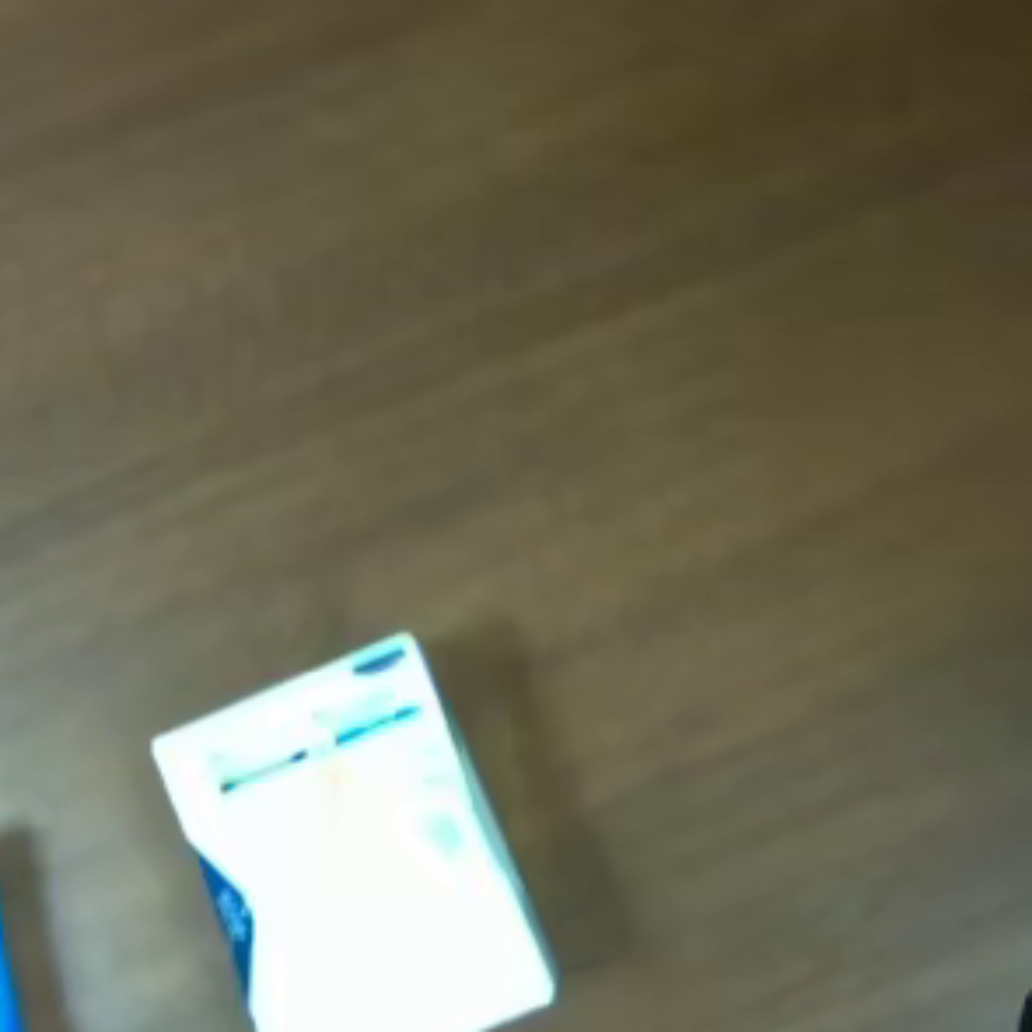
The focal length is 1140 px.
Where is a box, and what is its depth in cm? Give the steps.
Position in the image: (372, 907)
Endpoints: (223, 920), (493, 812)
Size in pixels = √((493 − 223)² + (920 − 812)²) = 291 px
Physical size ≈ 8.0 cm
Distance from the camera = focal length × physical size ÷ size in pixels = 1140 × 8.0 ÷ 291 = 31.3 cm
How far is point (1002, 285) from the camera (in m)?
0.356
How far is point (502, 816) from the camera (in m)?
0.347
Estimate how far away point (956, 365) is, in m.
0.354
